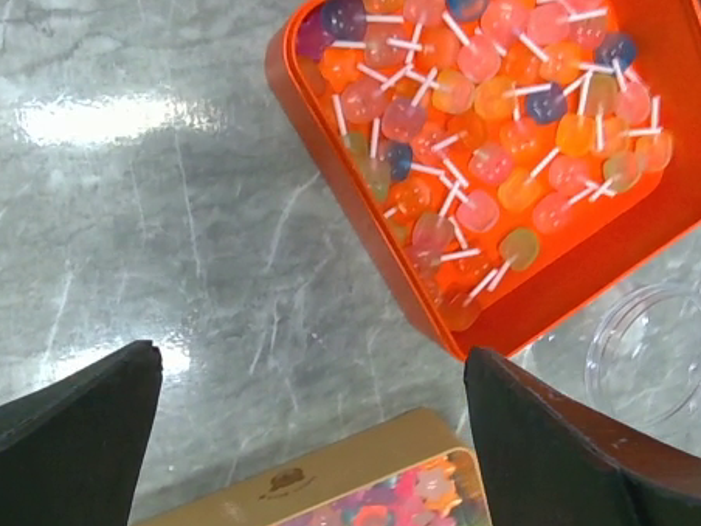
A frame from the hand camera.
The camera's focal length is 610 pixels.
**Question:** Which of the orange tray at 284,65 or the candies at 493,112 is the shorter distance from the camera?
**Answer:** the orange tray

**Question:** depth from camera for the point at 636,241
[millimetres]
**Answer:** 324 millimetres

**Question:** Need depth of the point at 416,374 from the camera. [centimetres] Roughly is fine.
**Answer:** 35 centimetres

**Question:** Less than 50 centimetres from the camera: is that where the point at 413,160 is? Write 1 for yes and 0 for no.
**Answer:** 1

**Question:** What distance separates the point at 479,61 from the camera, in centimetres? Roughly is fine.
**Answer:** 32 centimetres

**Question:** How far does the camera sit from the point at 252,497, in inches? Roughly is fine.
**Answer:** 12 inches

